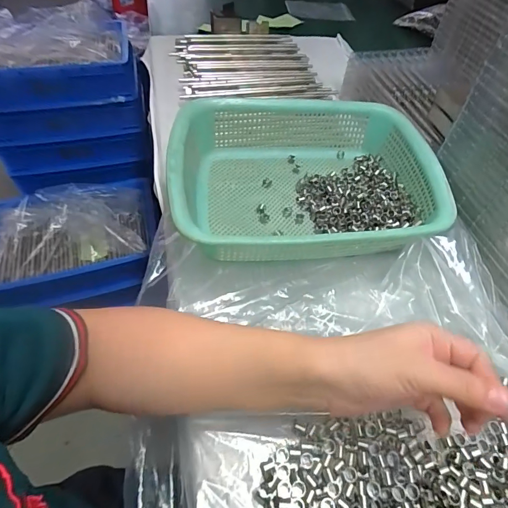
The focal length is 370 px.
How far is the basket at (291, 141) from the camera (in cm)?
43.7
